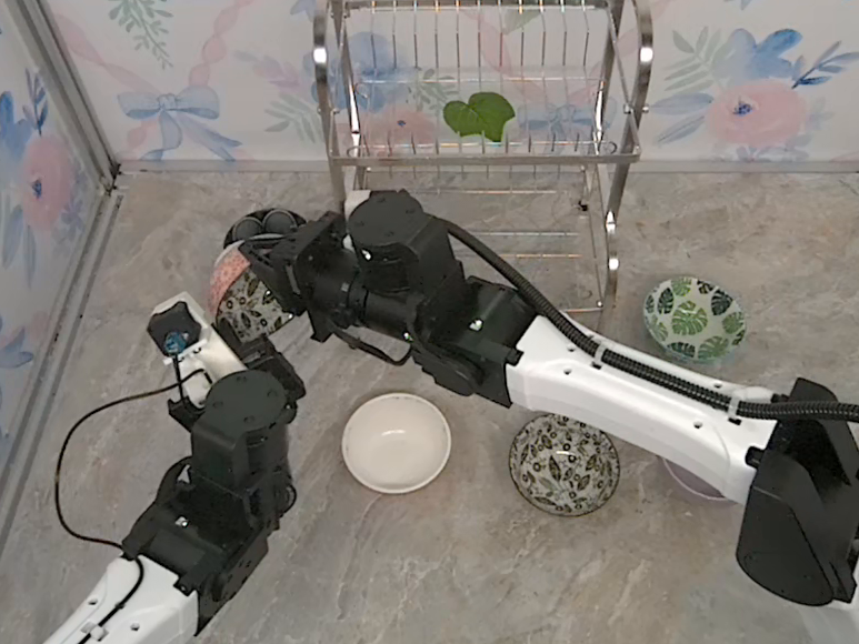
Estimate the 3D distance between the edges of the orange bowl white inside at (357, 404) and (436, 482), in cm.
12.1
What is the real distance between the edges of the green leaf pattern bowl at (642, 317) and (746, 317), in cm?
12.4
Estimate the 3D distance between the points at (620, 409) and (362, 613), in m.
0.432
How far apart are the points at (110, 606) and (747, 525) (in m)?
0.406
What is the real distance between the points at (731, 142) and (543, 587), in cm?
72.2
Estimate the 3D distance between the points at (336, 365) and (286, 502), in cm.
37.5
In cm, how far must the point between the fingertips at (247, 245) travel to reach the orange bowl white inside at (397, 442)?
30.8
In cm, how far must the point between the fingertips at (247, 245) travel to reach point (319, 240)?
10.9
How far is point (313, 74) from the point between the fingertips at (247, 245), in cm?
17.8
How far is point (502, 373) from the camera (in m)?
0.591
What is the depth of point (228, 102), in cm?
117.6
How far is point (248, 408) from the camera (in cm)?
58.8
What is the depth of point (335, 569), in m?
0.866
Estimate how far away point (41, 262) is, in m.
1.098
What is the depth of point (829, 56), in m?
1.128
